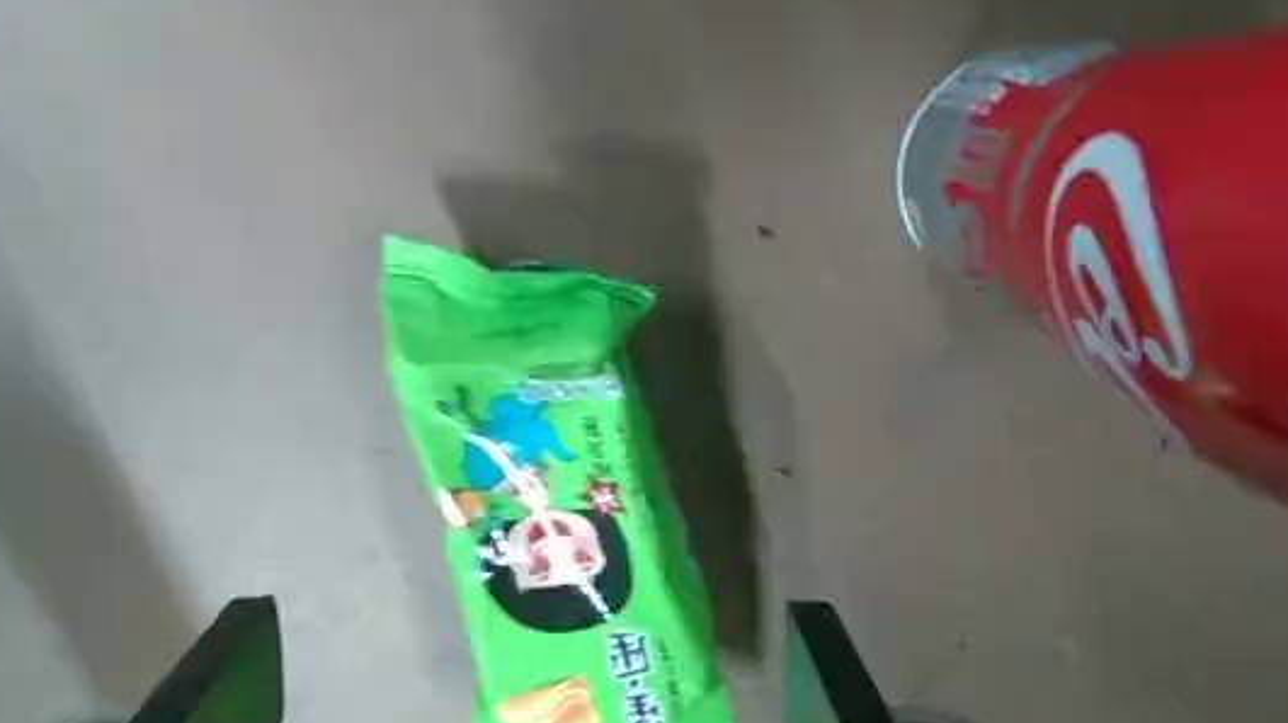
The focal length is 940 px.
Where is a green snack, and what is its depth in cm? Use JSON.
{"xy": [583, 600], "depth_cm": 19.3}
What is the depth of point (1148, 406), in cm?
11.1
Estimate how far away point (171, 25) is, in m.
0.20
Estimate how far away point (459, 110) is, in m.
0.20
